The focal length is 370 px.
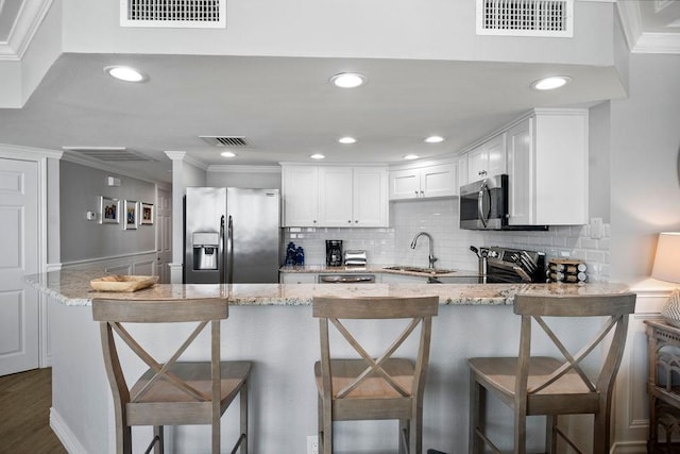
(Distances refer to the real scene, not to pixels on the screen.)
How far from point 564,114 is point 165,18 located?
7.56ft

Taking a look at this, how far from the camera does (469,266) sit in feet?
13.5

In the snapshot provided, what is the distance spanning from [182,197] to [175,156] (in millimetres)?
409

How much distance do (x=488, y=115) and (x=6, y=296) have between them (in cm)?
446

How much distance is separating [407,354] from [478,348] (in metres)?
0.37

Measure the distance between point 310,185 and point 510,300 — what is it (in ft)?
9.88

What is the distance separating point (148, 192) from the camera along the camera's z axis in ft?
19.0

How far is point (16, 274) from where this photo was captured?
3.55m

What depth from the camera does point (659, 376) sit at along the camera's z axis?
211cm

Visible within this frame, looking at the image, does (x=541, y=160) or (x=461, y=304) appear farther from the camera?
(x=541, y=160)

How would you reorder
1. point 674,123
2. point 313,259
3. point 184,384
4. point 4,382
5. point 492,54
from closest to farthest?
point 184,384, point 492,54, point 674,123, point 4,382, point 313,259

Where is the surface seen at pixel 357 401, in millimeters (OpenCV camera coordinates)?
(64, 640, 1367)

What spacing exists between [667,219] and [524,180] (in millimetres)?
806

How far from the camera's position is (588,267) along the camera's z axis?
2.37 metres

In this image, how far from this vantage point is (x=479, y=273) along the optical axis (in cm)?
373

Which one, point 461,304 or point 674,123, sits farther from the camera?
point 674,123

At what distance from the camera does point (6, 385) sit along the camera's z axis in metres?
3.26

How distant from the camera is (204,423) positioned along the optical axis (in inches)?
52.6

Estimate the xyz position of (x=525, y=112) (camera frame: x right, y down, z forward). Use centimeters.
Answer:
(120, -74, 241)

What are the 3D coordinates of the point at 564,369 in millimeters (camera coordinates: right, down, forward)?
(877, 556, 1454)

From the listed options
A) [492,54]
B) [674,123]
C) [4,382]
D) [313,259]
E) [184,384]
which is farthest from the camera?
[313,259]

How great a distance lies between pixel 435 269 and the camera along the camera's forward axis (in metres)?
4.23
